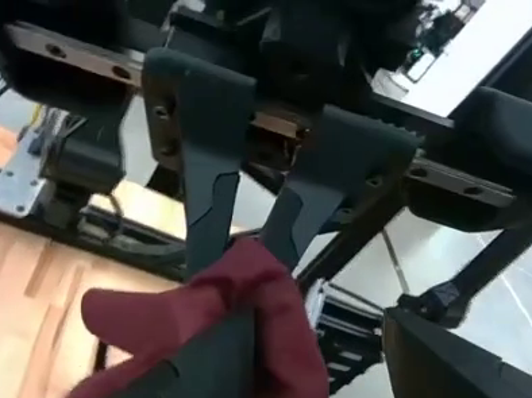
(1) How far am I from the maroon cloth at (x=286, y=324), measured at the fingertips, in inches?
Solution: ~0.4 in
